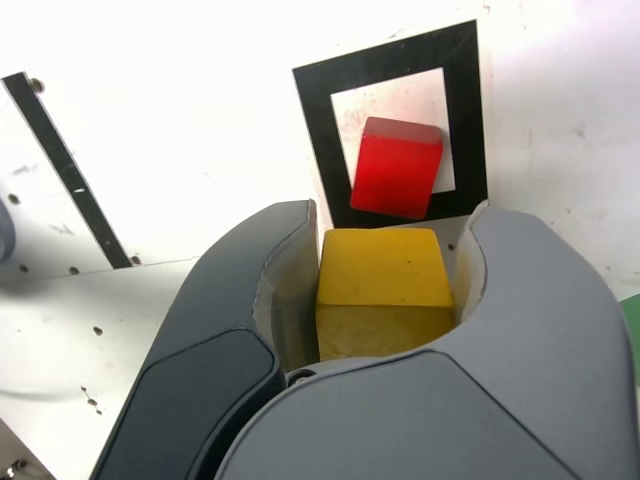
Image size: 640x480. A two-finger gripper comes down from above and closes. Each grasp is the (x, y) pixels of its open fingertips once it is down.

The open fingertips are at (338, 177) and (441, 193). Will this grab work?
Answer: Yes

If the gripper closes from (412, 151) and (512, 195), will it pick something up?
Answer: No

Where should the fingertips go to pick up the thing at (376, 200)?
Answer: [[340, 152], [449, 170]]

